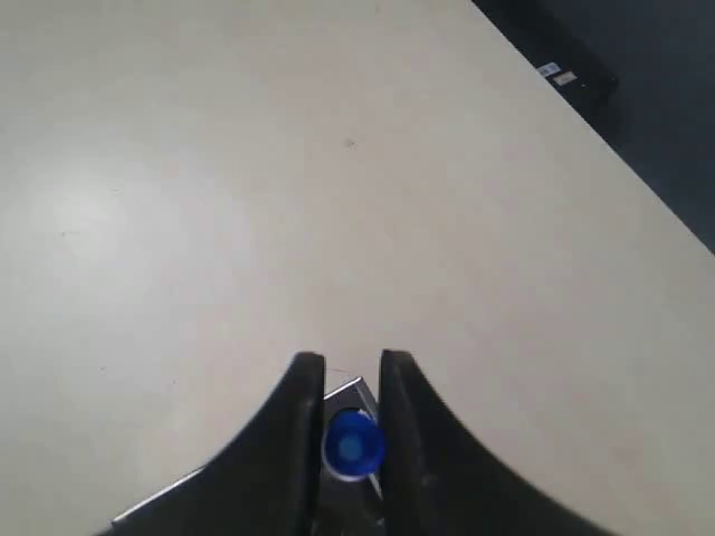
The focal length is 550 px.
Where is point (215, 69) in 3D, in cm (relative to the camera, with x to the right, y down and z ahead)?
(-11.3, -14.0, 44.3)

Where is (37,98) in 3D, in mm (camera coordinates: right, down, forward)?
(-233, -107, 407)

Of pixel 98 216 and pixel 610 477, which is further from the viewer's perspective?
pixel 98 216

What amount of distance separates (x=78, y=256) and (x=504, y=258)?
278mm

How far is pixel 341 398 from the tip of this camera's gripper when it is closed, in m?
0.121

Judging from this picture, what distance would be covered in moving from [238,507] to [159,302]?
0.292 metres

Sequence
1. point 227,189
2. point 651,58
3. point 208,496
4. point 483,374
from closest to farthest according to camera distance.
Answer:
point 208,496 < point 483,374 < point 227,189 < point 651,58

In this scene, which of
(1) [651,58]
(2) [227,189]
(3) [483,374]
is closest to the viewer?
(3) [483,374]

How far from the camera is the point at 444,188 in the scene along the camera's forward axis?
408 millimetres

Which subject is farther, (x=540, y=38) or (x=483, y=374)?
(x=540, y=38)

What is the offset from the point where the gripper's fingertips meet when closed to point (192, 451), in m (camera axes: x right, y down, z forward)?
(-0.087, 0.079, 0.177)

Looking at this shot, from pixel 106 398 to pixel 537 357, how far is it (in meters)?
0.256

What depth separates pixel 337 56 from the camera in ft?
1.538

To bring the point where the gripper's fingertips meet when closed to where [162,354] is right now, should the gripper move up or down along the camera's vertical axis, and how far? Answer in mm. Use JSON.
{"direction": "down", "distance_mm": 32}

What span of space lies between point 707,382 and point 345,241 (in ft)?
0.824

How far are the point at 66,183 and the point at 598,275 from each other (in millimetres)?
369

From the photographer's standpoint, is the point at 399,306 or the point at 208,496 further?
the point at 399,306

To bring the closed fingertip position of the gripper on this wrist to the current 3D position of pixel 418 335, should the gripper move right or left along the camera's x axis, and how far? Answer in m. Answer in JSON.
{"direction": "right", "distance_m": 0.040}

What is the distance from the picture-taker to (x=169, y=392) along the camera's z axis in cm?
31.0

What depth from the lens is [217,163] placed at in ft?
1.296

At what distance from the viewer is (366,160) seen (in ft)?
1.353

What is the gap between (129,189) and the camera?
1.230ft

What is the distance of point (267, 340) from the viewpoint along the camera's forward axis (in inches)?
13.05

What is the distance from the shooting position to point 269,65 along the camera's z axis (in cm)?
45.3

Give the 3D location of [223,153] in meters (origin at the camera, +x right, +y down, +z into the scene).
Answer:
(-0.096, -0.066, 0.401)

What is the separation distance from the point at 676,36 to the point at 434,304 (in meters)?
0.545

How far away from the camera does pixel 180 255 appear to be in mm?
353
